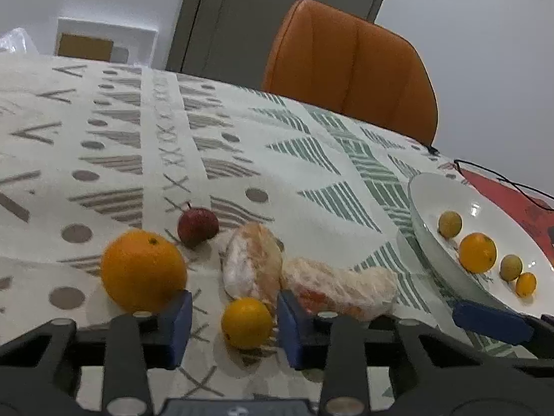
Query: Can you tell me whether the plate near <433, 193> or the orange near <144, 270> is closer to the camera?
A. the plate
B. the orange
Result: B.
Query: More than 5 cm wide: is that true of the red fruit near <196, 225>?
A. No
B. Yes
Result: A.
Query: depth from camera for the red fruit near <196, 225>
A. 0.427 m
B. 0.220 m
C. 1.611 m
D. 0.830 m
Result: B.
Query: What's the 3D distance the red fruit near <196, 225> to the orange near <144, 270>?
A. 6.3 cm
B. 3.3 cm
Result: A.
